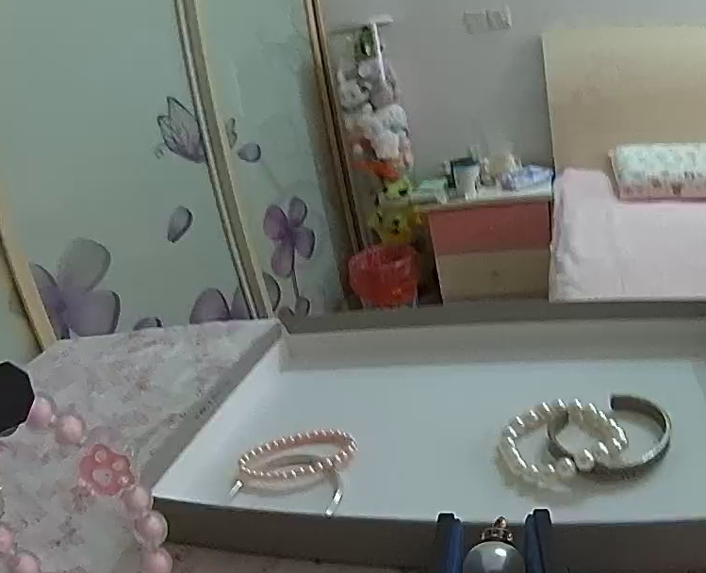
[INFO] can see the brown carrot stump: No
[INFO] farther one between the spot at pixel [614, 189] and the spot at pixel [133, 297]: The spot at pixel [614, 189]
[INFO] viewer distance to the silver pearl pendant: 0.3 feet
